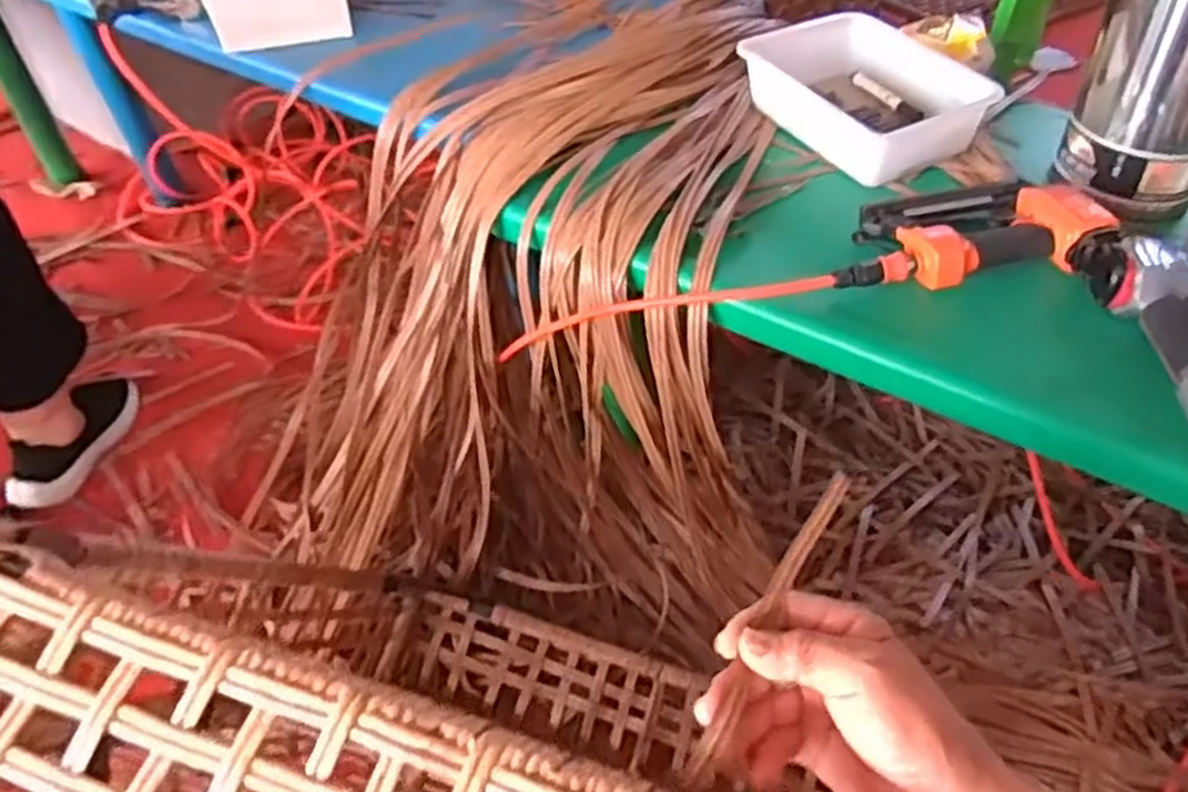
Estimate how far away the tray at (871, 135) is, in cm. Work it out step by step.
Edges: (746, 39), (960, 154)
Real size ≈ 29.8 cm
Size in pixels = √((960 − 746)² + (154 − 39)²) = 243 px
Focal length ≈ 850 px
Distance from the camera = focal length × real size ÷ size in pixels = 850 × 29.8 ÷ 243 = 104.2 cm
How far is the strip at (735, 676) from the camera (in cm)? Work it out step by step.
Edges: (837, 473), (696, 787)
Real size ≈ 16.7 cm
Size in pixels = √((837 − 696)² + (787 − 473)²) = 344 px
Distance from the camera = focal length × real size ÷ size in pixels = 850 × 16.7 ÷ 344 = 41.3 cm
